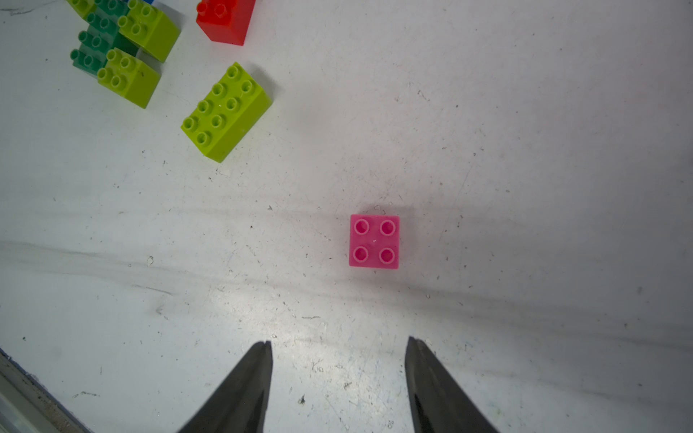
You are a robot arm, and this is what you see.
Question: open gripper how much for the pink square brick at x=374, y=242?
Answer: roughly 0.032 m

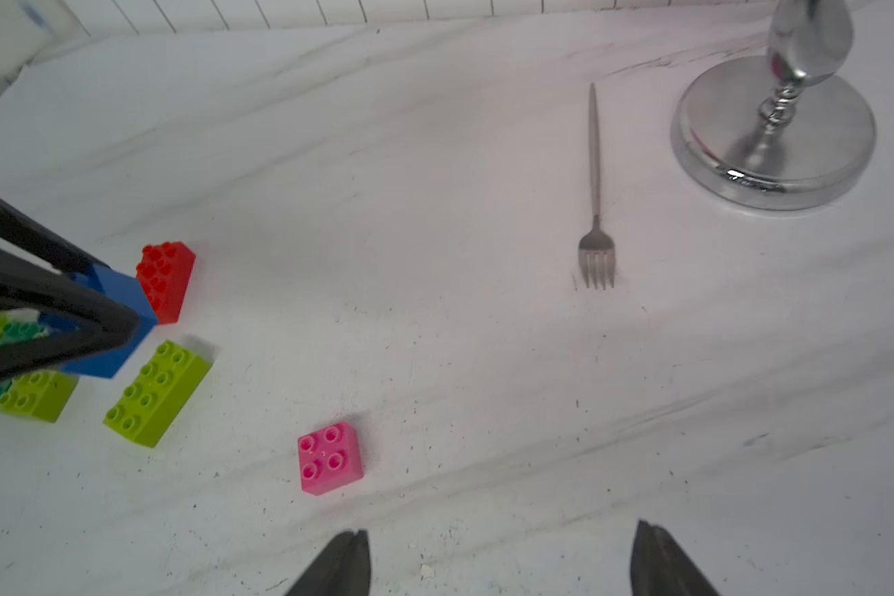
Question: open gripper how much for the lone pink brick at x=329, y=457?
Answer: roughly 0.038 m

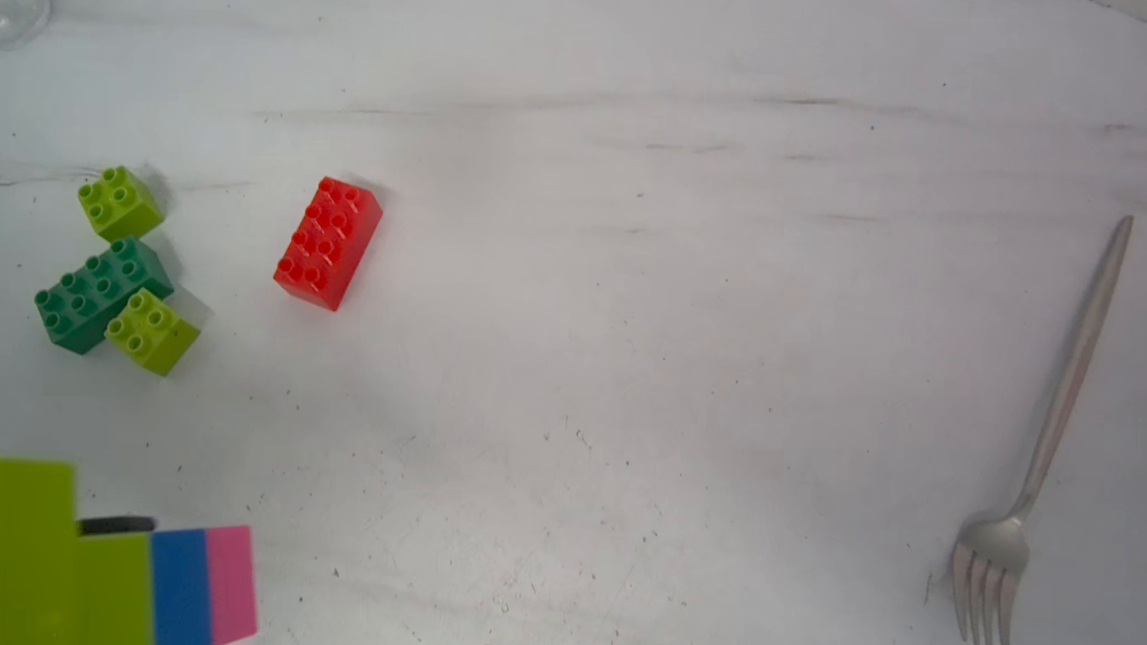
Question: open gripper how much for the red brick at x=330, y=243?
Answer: roughly 0.037 m

